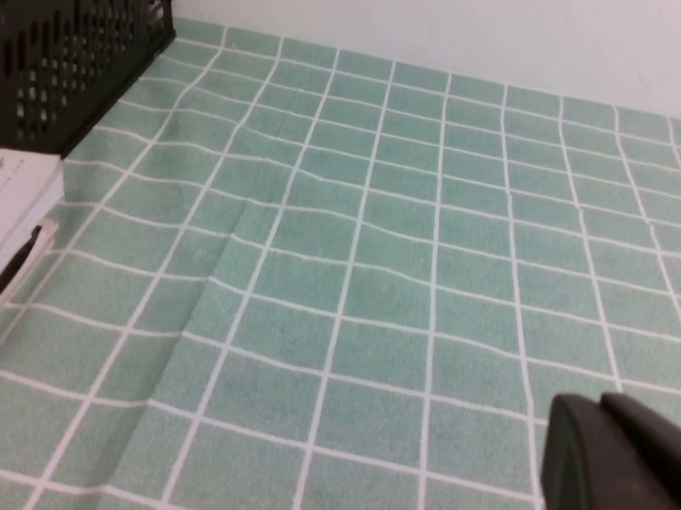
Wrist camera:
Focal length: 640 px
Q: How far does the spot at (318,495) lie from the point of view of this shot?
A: That's 0.258 metres.
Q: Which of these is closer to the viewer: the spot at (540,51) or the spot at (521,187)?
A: The spot at (521,187), it seems.
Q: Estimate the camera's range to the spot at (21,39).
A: 0.326 metres.
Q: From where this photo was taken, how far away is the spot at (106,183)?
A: Around 0.379 metres.
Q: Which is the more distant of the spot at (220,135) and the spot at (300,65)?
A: The spot at (300,65) sits farther back.
